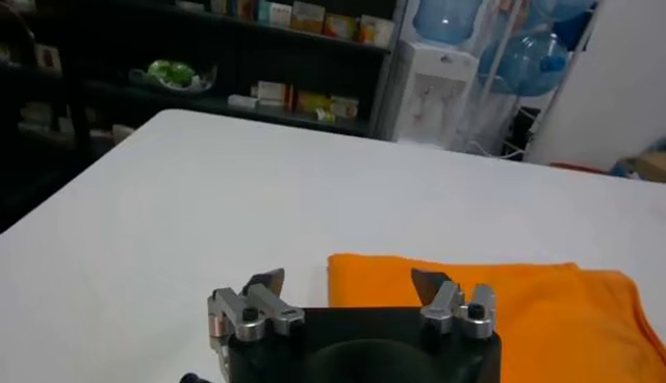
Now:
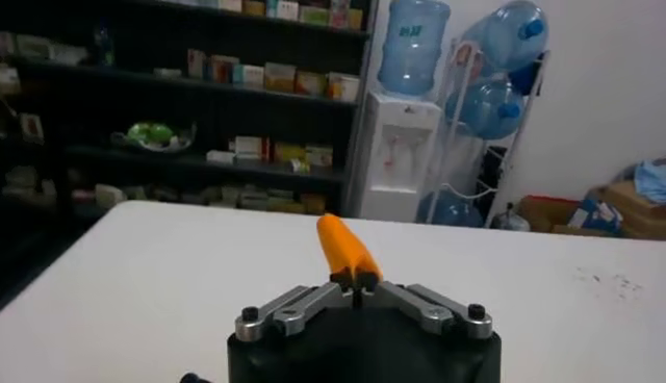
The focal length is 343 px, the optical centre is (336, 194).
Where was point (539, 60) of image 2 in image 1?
[591, 10]
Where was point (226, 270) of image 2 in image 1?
[287, 176]
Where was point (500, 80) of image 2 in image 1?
[543, 32]
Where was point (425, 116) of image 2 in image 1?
[461, 66]
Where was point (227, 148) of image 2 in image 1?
[249, 93]
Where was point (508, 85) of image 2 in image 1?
[553, 37]
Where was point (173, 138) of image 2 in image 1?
[194, 78]
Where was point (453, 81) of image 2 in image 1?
[492, 32]
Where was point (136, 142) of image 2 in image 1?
[156, 79]
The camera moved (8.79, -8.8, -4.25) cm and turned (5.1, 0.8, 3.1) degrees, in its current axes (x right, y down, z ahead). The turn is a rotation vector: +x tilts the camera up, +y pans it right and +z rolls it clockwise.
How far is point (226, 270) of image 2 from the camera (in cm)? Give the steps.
Match in image 1: (287, 176)
Lens distortion: small
Corrected for the turn = (287, 176) rotated by (-5.1, -0.8, -3.1) degrees = (282, 209)
Disparity in y = 209 − 270 = -61 px
Pixels from centre = 209 − 194 = 15 px
Depth = (focal length × move down − pixels from centre × move ahead) / disparity = (343 × (-8.8) − 15 × (-4.25)) / (-61) = (-3018.4 − (-63.75)) / (-61) = -2954.65 / (-61) = 48.4 cm
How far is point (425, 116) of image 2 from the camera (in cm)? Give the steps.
Match in image 1: (461, 66)
Lens distortion: small
Corrected for the turn = (461, 66) rotated by (-5.1, -0.8, -3.1) degrees = (446, 94)
Disparity in y = 94 − 116 = -22 px
Pixels from centre = 94 − 194 = -100 px
Depth = (focal length × move down − pixels from centre × move ahead) / disparity = (343 × (-8.8) − (-100) × (-4.25)) / (-22) = (-3018.4 − 425) / (-22) = -3443.4 / (-22) = 156.5 cm
